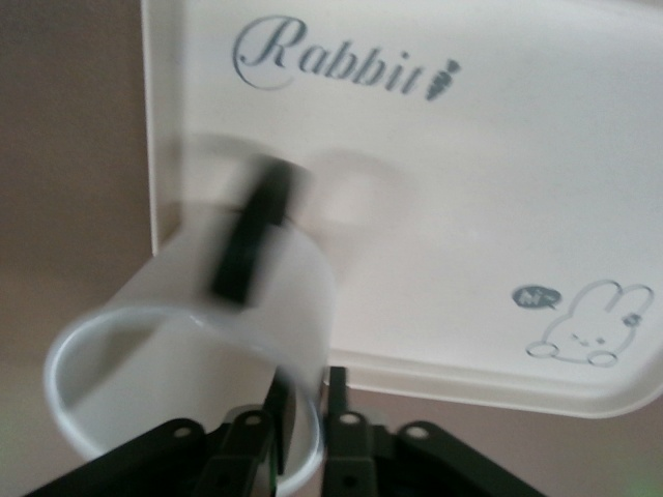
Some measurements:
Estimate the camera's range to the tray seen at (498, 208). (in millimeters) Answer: Approx. 189 mm
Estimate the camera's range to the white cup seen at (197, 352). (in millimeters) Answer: Approx. 177 mm
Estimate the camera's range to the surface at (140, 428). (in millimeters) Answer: Approx. 147 mm
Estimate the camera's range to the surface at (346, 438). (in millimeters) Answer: Approx. 109 mm
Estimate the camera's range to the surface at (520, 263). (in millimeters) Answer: Approx. 206 mm
